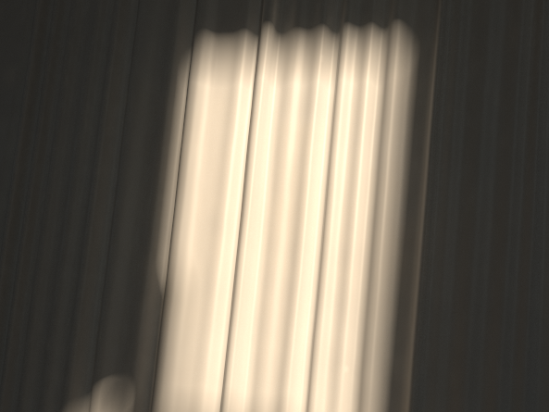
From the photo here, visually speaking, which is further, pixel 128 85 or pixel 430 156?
pixel 128 85

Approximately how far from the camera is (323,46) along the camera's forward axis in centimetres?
658

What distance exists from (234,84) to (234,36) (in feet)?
1.37

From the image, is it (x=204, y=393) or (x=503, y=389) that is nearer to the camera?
(x=503, y=389)

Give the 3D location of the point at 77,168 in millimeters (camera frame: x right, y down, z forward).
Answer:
(-1661, -314, 6922)

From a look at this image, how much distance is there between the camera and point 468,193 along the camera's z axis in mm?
5944

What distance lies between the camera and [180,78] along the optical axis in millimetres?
6923

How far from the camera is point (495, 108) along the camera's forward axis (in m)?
6.09

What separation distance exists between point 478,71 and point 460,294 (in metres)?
1.65

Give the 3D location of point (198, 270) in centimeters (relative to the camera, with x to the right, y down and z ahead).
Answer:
(-60, 51, 640)

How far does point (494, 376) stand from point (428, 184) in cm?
144

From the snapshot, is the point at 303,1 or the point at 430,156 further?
the point at 303,1

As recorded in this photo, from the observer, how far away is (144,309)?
6.40 m

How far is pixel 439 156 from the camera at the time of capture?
611 cm

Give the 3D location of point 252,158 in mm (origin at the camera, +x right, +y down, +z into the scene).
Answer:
(-174, -357, 6429)

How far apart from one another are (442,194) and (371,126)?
78cm

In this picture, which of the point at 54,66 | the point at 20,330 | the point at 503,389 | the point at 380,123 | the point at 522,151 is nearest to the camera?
the point at 503,389

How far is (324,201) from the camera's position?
630 centimetres

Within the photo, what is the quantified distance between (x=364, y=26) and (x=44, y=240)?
311 centimetres

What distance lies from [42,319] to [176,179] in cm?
163

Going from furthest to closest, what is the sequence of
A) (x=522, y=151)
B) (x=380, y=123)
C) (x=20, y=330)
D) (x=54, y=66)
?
(x=54, y=66), (x=20, y=330), (x=380, y=123), (x=522, y=151)

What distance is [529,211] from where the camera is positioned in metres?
5.76

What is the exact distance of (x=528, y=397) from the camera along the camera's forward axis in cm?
544
